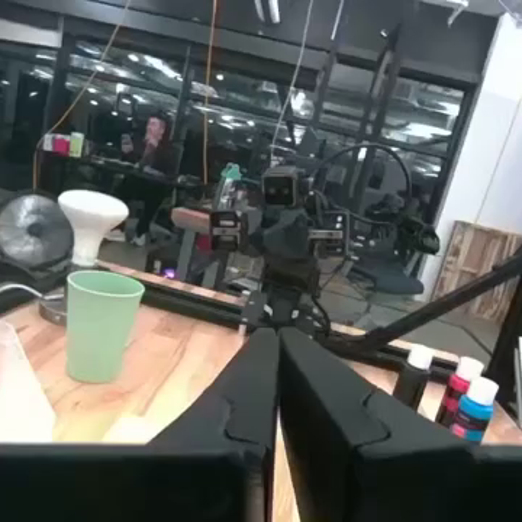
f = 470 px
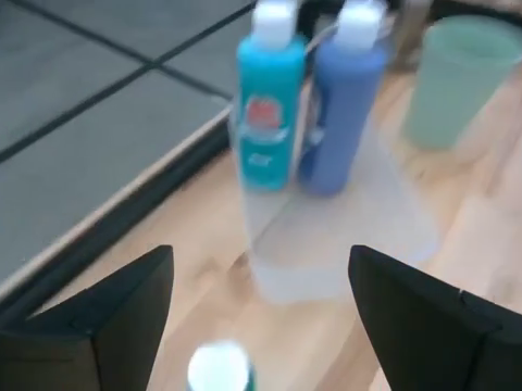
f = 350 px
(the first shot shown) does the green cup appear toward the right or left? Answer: left
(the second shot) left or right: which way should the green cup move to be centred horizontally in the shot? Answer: left
